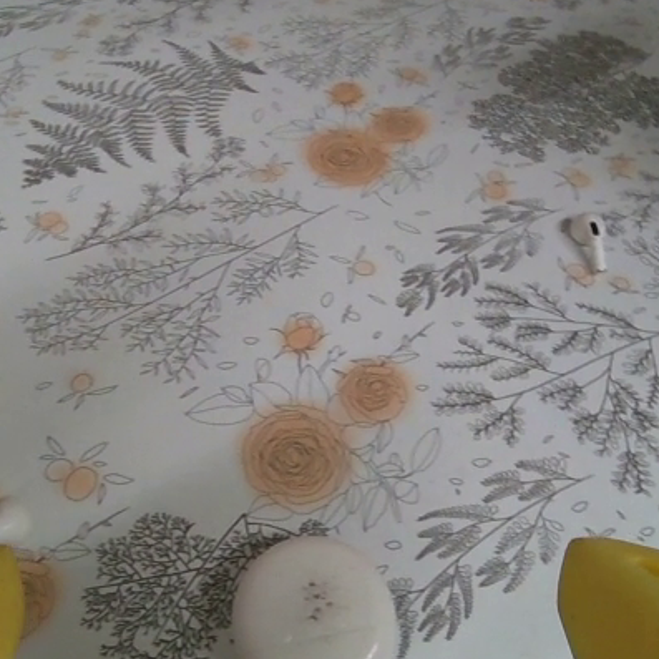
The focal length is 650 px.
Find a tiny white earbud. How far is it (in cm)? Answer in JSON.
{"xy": [588, 226], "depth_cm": 29.7}
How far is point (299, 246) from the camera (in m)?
0.302
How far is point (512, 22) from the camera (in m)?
0.427
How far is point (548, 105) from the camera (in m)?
0.374
